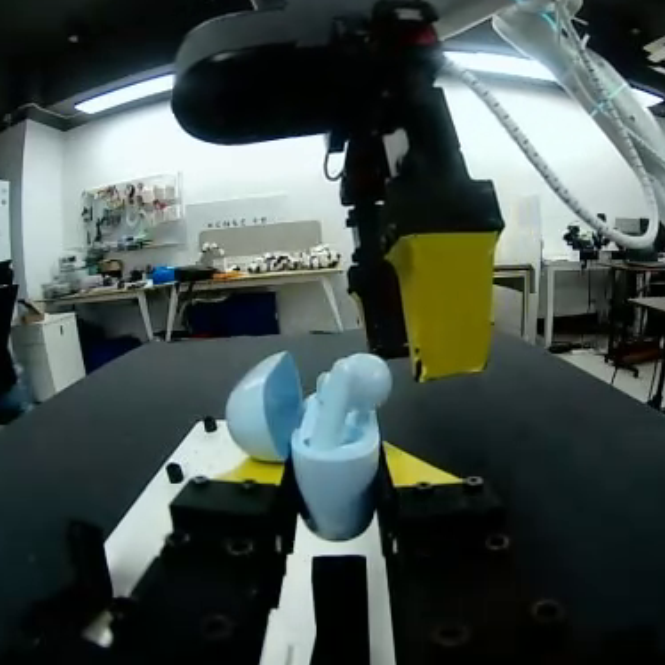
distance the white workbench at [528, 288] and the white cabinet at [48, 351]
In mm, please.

I'd say 3318 mm.

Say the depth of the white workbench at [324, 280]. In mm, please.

Around 2612 mm.

